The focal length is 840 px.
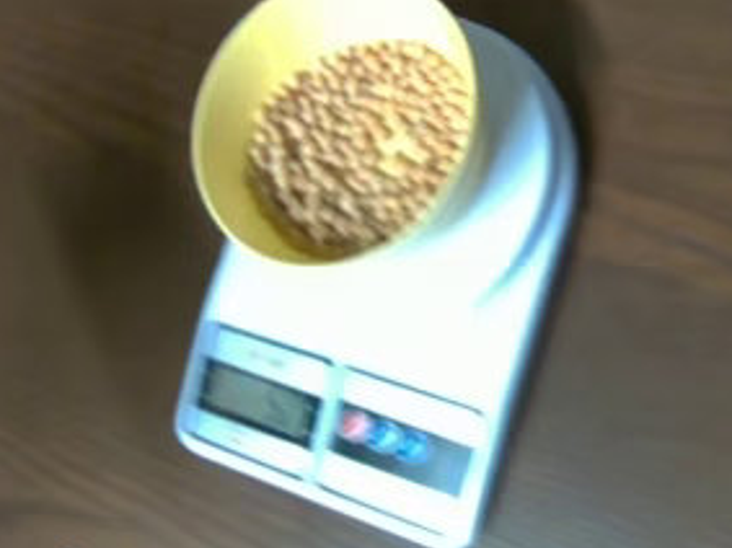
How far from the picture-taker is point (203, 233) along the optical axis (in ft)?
1.45

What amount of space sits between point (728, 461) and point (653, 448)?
3.0 centimetres

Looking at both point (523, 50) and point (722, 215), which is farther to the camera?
point (523, 50)

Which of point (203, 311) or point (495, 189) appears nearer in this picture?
point (495, 189)

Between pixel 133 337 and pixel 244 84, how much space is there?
0.16 m

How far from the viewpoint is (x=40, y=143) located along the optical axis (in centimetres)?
50.3

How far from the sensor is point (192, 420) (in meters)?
0.41

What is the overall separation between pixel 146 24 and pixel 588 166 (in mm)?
264

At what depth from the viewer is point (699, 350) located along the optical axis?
32.6 cm

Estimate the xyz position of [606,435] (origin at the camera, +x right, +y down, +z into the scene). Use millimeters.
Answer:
(100, 67, 335)

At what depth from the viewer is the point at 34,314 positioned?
0.48 m

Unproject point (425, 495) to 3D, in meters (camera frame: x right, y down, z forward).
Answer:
(0.025, 0.092, 0.347)

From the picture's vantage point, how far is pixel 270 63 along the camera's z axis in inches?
14.18

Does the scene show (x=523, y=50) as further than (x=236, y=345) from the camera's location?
No

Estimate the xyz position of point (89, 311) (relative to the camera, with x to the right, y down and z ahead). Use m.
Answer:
(-0.141, 0.020, 0.464)

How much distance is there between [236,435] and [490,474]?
4.76 inches

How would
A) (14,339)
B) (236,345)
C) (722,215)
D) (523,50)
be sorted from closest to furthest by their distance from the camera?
1. (722,215)
2. (523,50)
3. (236,345)
4. (14,339)

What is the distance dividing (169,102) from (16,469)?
0.21 metres

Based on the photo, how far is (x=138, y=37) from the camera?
19.19 inches

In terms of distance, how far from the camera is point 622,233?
34.9 centimetres

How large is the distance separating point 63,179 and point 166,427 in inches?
6.09

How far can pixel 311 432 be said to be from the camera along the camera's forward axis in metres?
0.38

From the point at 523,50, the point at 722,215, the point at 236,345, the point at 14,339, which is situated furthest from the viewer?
the point at 14,339
